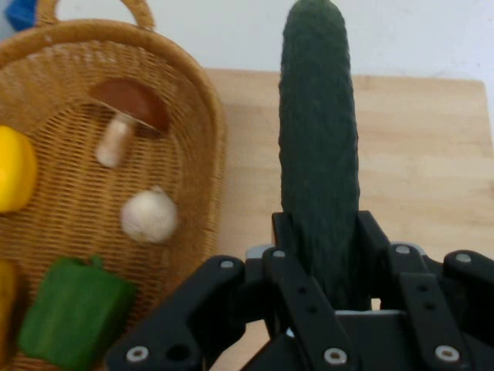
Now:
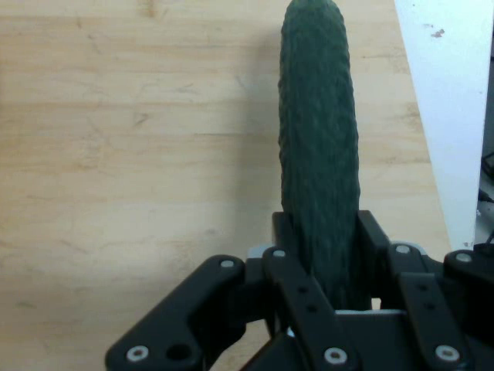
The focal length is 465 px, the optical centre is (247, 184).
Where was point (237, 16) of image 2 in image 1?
[366, 108]
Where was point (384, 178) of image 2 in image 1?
[469, 236]
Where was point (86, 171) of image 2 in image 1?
[267, 216]
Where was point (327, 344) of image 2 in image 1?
on the gripper
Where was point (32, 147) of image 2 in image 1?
[233, 198]
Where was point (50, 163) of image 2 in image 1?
[244, 209]
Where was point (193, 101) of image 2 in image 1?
hidden
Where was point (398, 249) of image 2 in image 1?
on the gripper
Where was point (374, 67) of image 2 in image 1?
[467, 151]
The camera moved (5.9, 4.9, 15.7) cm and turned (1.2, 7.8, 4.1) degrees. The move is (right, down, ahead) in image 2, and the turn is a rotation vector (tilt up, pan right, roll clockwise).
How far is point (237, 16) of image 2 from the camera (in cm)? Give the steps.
Same point in image 1: (366, 108)
Lens distortion: small
Without the rotation = (366, 108) rotated by (-1.2, -7.8, -4.1) degrees = (295, 114)
Parallax in y = 114 − 16 = 98 px
Pixels from centre = 114 − 184 = -70 px
Depth = (focal length × move down − pixels from centre × move ahead) ÷ parallax = (465 × 4.9 − (-70) × 15.7) ÷ 98 = (2278.5 − (-1099)) ÷ 98 = 3377.5 ÷ 98 = 34.5 cm
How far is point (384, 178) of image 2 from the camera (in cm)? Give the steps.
Same point in image 1: (469, 236)
Lens distortion: small
Without the rotation = (469, 236) rotated by (-1.2, -7.8, -4.1) degrees = (399, 230)
Parallax in y = 230 − 178 = 52 px
Pixels from centre = 230 − 184 = 46 px
Depth = (focal length × move down − pixels from centre × move ahead) ÷ parallax = (465 × 4.9 − 46 × 15.7) ÷ 52 = (2278.5 − 722.2) ÷ 52 = 1556.3 ÷ 52 = 29.9 cm
